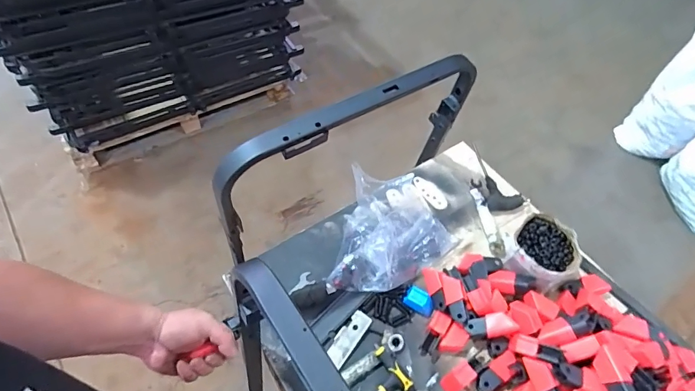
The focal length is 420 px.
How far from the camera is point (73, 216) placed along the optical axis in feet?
5.623

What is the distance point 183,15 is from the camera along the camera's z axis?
1.591 meters

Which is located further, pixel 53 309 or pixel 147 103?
pixel 147 103

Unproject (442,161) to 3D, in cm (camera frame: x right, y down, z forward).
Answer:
(21.9, -7.8, 96.4)

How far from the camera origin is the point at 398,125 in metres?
2.124

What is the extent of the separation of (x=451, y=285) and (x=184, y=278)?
123.4 centimetres

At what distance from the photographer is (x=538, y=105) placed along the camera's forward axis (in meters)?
2.260

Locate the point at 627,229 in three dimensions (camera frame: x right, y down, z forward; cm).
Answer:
(132.6, 15.9, 197.0)

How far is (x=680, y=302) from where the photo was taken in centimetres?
182.3

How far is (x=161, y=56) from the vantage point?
168.5 cm

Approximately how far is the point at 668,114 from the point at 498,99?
2.590ft

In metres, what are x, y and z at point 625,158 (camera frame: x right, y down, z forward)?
(1.458, -0.195, 2.184)

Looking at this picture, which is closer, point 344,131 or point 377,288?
point 377,288

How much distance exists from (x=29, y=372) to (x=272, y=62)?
6.193ft

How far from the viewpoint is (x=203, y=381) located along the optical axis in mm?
1358

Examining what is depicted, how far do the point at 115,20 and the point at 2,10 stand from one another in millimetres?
321

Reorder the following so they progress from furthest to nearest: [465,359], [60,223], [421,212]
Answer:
1. [60,223]
2. [421,212]
3. [465,359]

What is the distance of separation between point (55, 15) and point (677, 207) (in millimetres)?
2751

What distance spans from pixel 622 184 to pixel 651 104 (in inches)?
17.25

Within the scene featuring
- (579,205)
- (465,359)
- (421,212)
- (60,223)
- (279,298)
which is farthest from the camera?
(579,205)

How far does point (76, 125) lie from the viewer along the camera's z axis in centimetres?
172.3

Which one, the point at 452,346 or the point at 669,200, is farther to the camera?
the point at 669,200

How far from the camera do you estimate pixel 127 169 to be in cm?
189.2
